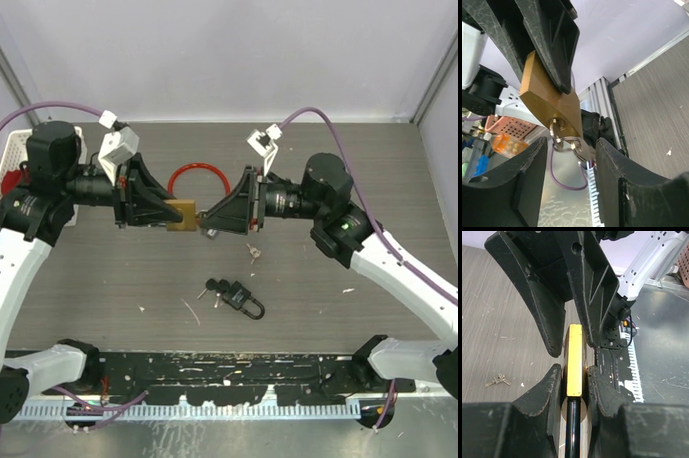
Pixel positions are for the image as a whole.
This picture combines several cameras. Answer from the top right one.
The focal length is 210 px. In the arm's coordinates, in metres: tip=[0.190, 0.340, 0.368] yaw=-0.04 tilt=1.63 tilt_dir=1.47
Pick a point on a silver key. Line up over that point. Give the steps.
Silver key: at (558, 140)
Where the gripper would land: (570, 140)
Gap right in the picture ≈ -0.004 m
Gap up in the picture ≈ -0.002 m
Picture right, in the arm's axes = (cos(yaw), sin(yaw)) = (cos(-0.04), sin(-0.04)) = (0.999, -0.040)
Picture up, in the arm's axes = (-sin(yaw), cos(yaw)) = (0.040, 0.999)
Move = gap right * picture right + gap up * picture up = -0.004 * (0.999, -0.040) + (-0.002) * (0.040, 0.999) = (-0.004, -0.002) m
Goal = tip + move = (0.190, 0.340) + (-0.004, -0.002) = (0.186, 0.338) m
Distance to move = sqrt((-0.004)^2 + (-0.002)^2) = 0.004 m
Lined up to begin with (within 0.02 m)? 0.004 < 0.02, so yes
